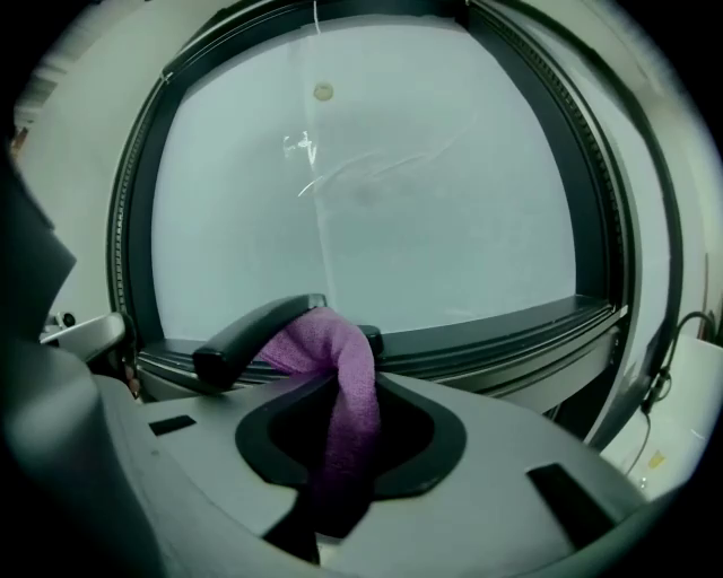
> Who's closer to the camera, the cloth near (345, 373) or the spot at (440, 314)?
cloth near (345, 373)
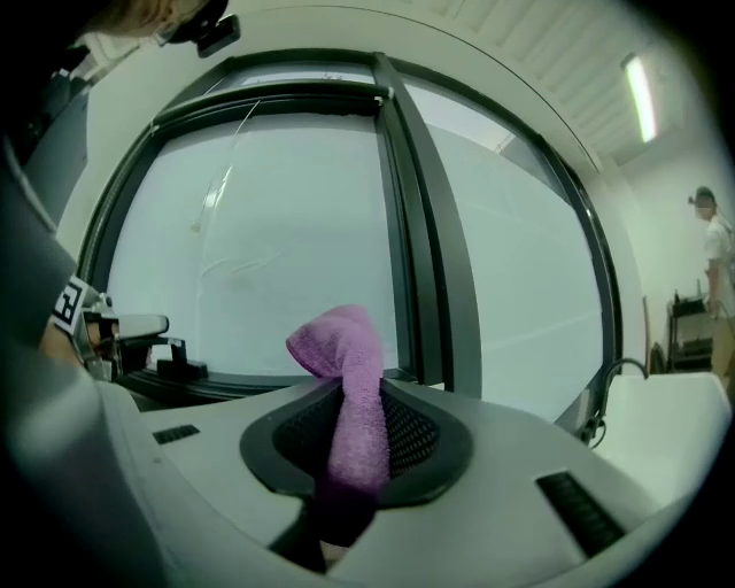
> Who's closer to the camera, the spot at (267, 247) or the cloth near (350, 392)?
cloth near (350, 392)
